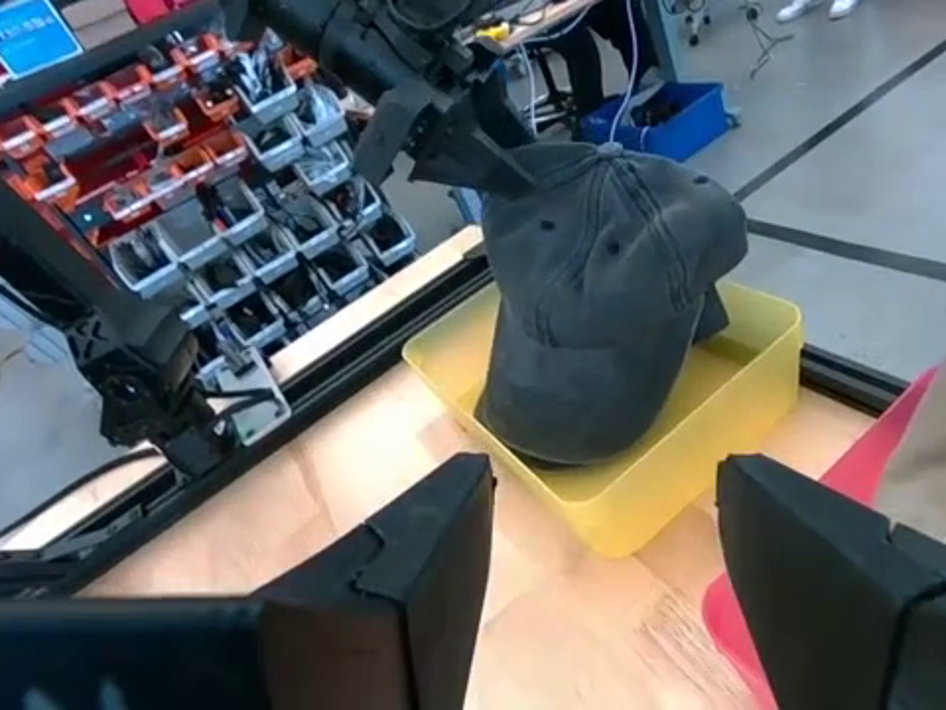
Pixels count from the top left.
If you pull the yellow bin at (x=615, y=499) toward the centre of the photo, on which side of it are you, left or right?
left
Assuming grippers parked at each side edge of the image and the closer one picks things up, will the left gripper pick up the yellow bin at (x=615, y=499)?
no
